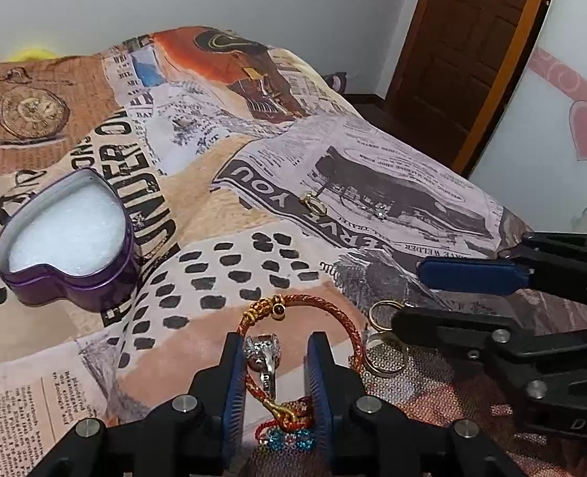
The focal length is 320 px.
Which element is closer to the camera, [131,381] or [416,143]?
[131,381]

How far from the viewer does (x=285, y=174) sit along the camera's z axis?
0.244 meters

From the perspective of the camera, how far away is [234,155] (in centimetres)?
23.6

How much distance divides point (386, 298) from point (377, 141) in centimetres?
23.6

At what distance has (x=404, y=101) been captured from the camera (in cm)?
191.2

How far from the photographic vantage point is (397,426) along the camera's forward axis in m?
0.064

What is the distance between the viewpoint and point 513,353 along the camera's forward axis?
0.283 ft

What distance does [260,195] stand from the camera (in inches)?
8.24

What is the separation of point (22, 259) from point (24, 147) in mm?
312

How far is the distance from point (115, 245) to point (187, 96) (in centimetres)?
26.7

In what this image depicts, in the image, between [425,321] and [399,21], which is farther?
[399,21]

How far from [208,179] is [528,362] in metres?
0.216

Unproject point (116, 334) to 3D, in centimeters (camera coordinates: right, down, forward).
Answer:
(-10.1, 5.4, 15.8)

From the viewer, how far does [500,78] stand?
0.858 metres

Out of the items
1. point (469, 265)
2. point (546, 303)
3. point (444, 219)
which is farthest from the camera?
point (444, 219)

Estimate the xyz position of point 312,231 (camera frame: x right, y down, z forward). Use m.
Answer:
(0.012, -0.004, 0.198)

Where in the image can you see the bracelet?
(329, 309)

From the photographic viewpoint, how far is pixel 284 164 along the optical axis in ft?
0.815

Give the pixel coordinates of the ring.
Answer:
(262, 356)
